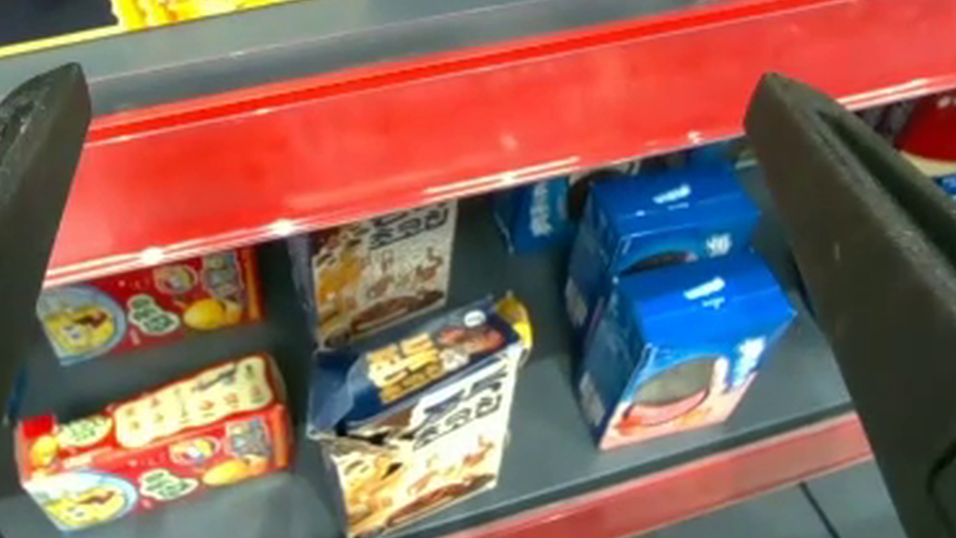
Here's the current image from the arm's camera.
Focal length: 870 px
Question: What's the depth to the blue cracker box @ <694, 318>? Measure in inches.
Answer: Around 19.3 in.

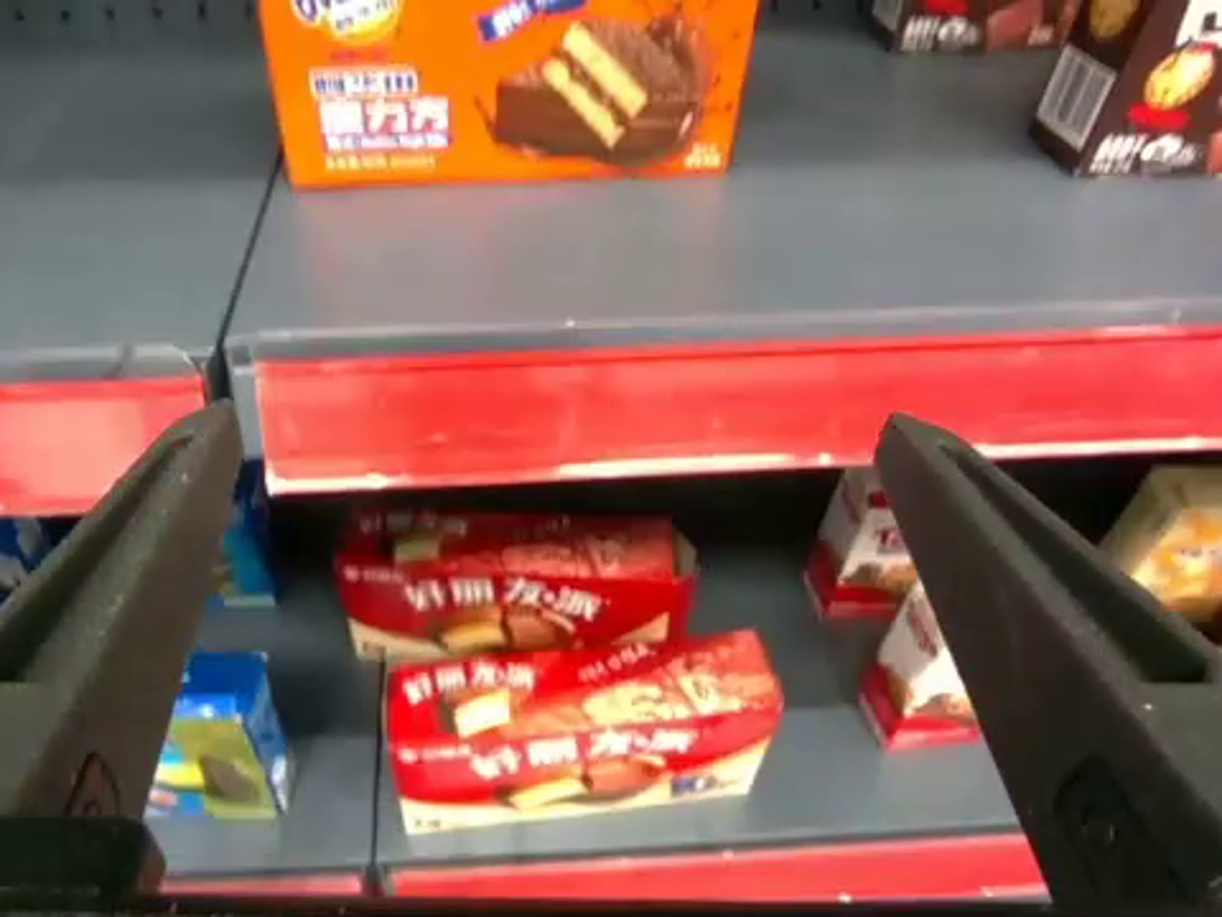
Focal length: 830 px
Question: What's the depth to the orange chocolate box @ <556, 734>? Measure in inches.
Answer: Around 17.3 in.

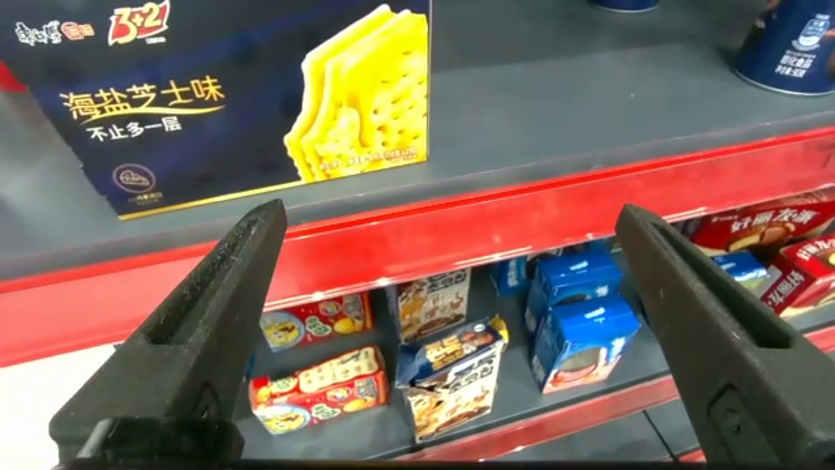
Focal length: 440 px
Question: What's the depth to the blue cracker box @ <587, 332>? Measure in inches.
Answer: Around 19.3 in.

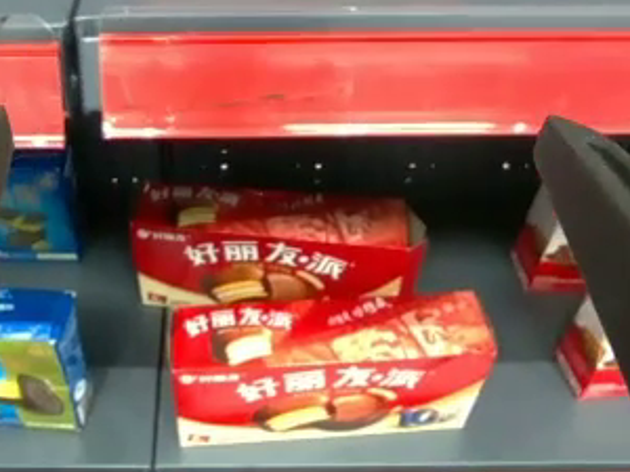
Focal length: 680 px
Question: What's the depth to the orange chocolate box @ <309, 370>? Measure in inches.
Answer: Around 17.5 in.

